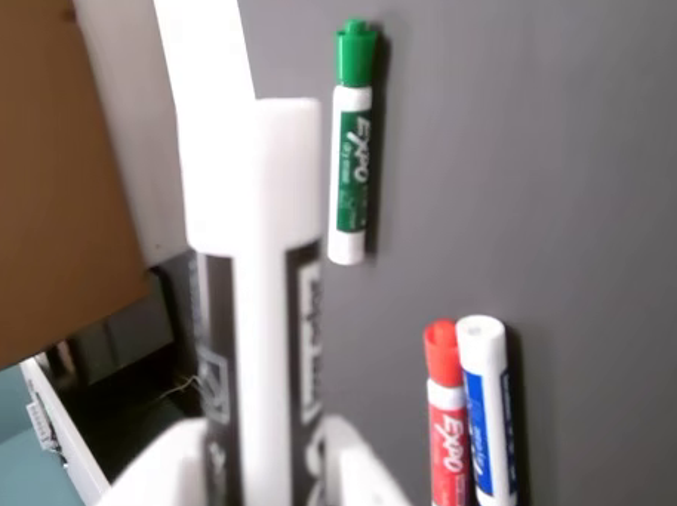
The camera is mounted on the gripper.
Prompt: Would the centre of the photo get closer to the red marker seen at (443,441) if the red marker seen at (443,441) were nudged slightly leftward?
1: yes 2: no
Response: 1

Prompt: To bring the green marker seen at (351,145) horizontally closer to the blue marker seen at (488,425), is moving it rightward in the image the wrong way?
1: no 2: yes
Response: 1

Prompt: Would it be wrong to say the red marker seen at (443,441) is in the right half of the picture?
1: yes 2: no
Response: 2

Prompt: If the image is revealed gradually from the bottom up, which of the blue marker seen at (488,425) or the green marker seen at (351,145) appears first?
1: the green marker 2: the blue marker
Response: 2

Prompt: Slicing the image top to bottom at a point between the blue marker seen at (488,425) and the green marker seen at (351,145), would the blue marker seen at (488,425) be in the left or right half?
1: right 2: left
Response: 1

